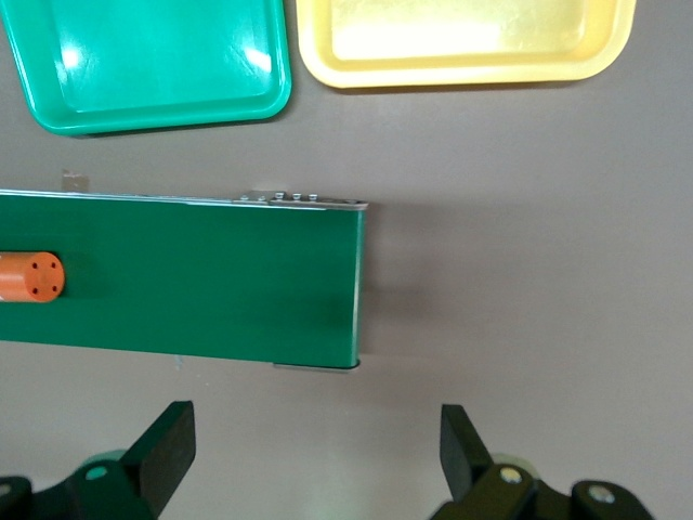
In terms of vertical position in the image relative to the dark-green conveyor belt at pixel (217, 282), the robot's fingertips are further down.
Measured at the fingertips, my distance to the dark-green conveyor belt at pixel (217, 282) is 10 inches.
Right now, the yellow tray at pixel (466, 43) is 13 inches from the gripper tips.
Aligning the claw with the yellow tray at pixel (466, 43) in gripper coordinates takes 5 inches right and 9 inches up.
